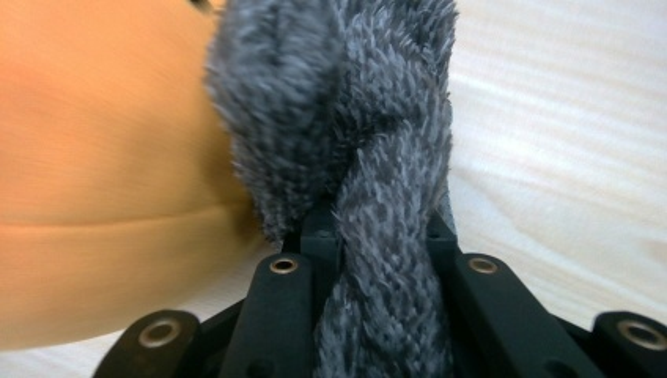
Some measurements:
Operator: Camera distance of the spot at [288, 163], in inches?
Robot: 3
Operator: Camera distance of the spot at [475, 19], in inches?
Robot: 7
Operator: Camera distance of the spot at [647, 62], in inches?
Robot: 7
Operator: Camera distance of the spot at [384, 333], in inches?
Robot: 3
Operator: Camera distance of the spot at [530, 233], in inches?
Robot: 6
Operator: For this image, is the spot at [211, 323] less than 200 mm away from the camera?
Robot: Yep.
